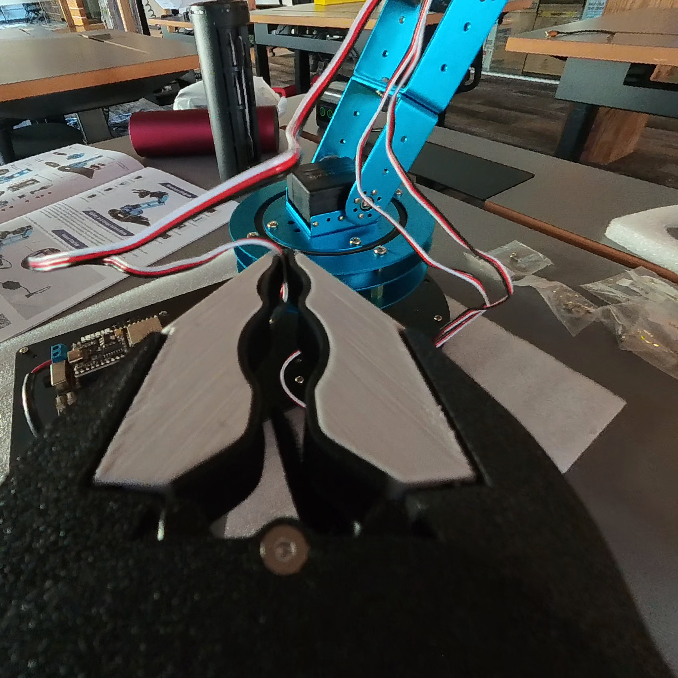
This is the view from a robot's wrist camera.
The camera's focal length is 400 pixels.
The depth gap between the blue metal robot arm kit at <390, 128> and the farther circuit board at <102, 339> is 30 millimeters.
Looking through the camera, pixel <140, 424> is about 71 millimeters away.
The distance between the lens and pixel <118, 159> is 490 millimeters.
In this photo, of pixel <96, 305> and pixel <356, 141>, the more distant one is pixel <96, 305>.
Between pixel <666, 86> and pixel <383, 226>, the object deeper in the scene is pixel <666, 86>.
In this image, the depth of pixel <348, 498> is roughly 76 millimeters.
